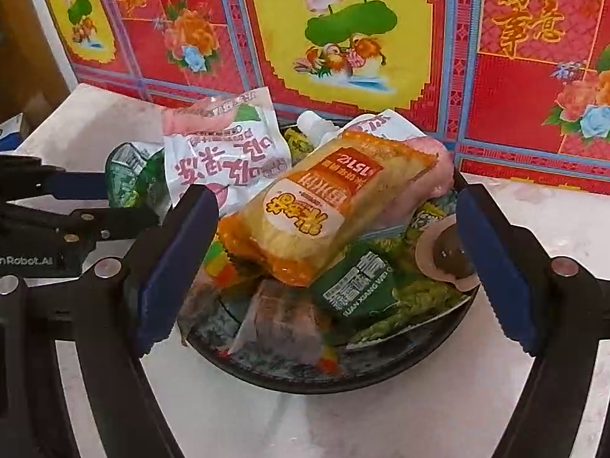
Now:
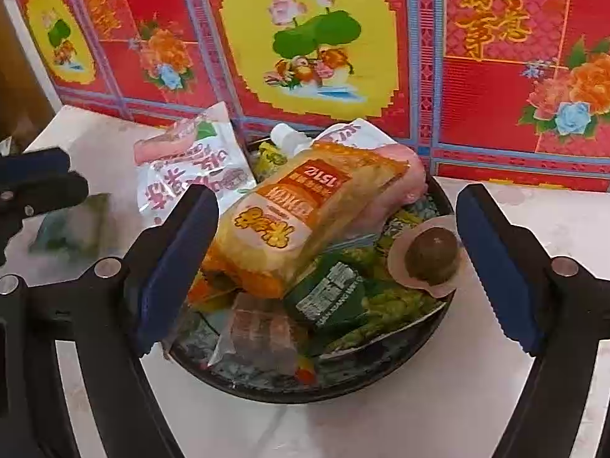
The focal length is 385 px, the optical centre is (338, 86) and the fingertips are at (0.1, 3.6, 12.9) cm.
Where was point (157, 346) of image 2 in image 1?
[173, 331]
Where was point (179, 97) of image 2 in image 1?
[202, 79]
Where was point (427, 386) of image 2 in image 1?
[448, 380]
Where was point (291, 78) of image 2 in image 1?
[321, 66]
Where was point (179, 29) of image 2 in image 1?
[208, 11]
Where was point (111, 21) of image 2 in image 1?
[135, 0]
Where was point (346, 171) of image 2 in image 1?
[378, 161]
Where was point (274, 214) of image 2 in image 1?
[307, 201]
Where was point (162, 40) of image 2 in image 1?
[189, 21]
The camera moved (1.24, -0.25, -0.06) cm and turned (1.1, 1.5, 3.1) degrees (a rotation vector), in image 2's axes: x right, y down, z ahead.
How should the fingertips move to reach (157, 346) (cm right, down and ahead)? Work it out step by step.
Same point in image 1: (173, 331)
Lens distortion: too large to triangulate
Depth by eye ≈ 15.2 cm
Right of the camera ≈ -9.6 cm
Down from the camera ≈ 13.7 cm
Offset = (right, down, depth) - fingertips = (-9.6, 13.7, 15.2) - (0.1, 3.6, 12.9) = (-9.7, 10.1, 2.3) cm
Between the fingers? no
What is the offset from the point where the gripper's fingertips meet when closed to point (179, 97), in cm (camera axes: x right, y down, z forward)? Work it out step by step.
Same point in image 1: (202, 79)
Lens distortion: too large to triangulate
Depth by eye ≈ 30.4 cm
Right of the camera ≈ -13.3 cm
Down from the camera ≈ 0.9 cm
Offset = (right, down, depth) - fingertips = (-13.3, 0.9, 30.4) - (0.1, 3.6, 12.9) = (-13.4, -2.7, 17.5) cm
Between the fingers? no
